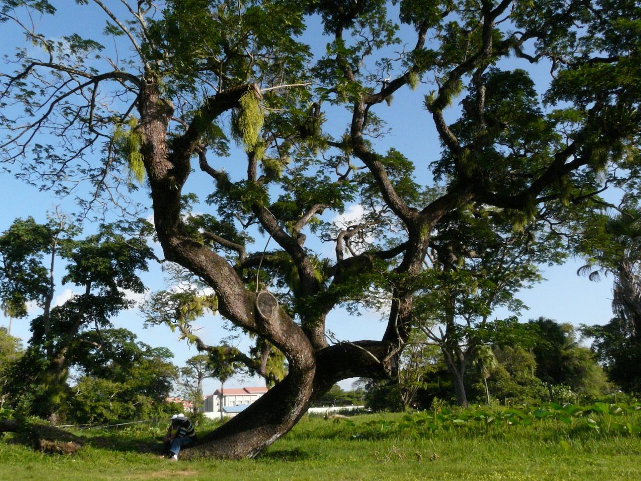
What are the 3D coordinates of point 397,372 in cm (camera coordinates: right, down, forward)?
(149, 253, 912)

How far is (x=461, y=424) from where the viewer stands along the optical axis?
25.5 ft

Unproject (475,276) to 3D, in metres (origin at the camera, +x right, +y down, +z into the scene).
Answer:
(2.95, 0.69, 9.01)

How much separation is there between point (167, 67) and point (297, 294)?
197 inches

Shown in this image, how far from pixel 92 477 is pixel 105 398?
62.8 ft

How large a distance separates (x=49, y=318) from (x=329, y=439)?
51.8 ft

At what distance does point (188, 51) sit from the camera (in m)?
6.35

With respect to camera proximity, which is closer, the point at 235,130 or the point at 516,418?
the point at 235,130

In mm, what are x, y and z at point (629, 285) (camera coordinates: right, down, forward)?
(11308, 1639, 17359)

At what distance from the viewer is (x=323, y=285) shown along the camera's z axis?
380 inches

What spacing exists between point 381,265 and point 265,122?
11.2ft

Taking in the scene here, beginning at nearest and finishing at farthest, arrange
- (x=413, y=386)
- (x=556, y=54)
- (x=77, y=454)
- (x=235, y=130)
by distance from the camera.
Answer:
(x=235, y=130) → (x=77, y=454) → (x=556, y=54) → (x=413, y=386)

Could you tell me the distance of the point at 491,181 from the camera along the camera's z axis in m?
9.79

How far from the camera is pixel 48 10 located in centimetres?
682

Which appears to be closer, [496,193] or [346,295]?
[346,295]

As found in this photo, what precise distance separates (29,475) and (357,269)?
5.60m

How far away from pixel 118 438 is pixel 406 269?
230 inches

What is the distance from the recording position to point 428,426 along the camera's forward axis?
7992 millimetres

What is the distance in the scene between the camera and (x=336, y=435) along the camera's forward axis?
923 cm

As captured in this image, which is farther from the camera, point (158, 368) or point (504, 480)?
point (158, 368)

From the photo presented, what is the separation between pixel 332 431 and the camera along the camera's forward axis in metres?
9.72

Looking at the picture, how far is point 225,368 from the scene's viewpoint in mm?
18797

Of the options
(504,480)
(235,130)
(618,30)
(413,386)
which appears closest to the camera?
(504,480)
